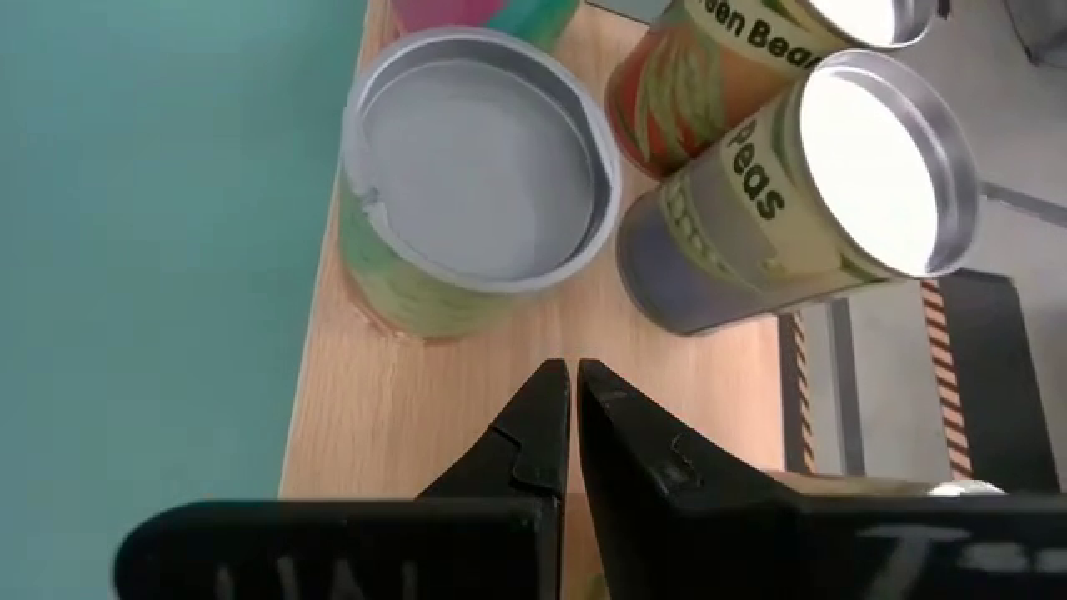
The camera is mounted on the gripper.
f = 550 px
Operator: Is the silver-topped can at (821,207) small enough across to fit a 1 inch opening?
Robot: No
